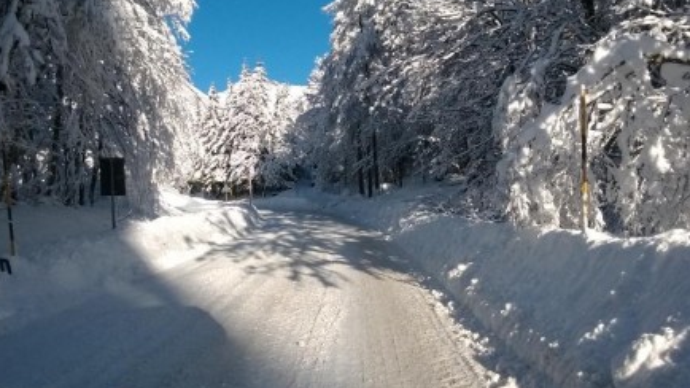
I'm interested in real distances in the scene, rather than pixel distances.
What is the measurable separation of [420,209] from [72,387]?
17.6 m

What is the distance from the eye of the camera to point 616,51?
26.0 feet

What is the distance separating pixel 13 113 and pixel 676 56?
11.3 metres

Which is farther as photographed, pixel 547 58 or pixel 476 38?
pixel 476 38

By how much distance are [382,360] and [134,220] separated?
1384 cm

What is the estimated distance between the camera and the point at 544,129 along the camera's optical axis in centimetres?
905

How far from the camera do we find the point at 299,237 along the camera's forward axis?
21.0 metres

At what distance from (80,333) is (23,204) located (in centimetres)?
1133

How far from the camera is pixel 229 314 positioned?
873 cm

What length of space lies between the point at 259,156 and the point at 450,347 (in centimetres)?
6069

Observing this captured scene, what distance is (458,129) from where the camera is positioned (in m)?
16.2

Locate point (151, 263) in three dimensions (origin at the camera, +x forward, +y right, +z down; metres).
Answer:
(13.89, -4.60, 1.65)

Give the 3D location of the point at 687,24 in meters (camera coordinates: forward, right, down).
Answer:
(8.19, 4.66, -2.30)

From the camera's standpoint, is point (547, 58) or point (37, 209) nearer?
point (547, 58)

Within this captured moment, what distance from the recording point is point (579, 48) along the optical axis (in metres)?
12.2

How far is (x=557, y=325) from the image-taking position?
6.39 metres

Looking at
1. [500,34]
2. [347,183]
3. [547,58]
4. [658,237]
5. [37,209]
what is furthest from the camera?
[347,183]

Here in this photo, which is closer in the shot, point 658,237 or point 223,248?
point 658,237

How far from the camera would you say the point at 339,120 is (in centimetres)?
4002

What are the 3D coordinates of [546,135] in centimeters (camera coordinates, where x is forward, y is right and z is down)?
(907, 306, -88)

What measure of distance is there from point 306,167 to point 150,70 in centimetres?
6465

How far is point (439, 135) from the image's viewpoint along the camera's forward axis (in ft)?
55.6

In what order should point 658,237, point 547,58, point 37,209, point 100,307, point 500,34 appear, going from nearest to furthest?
point 658,237 → point 100,307 → point 547,58 → point 500,34 → point 37,209
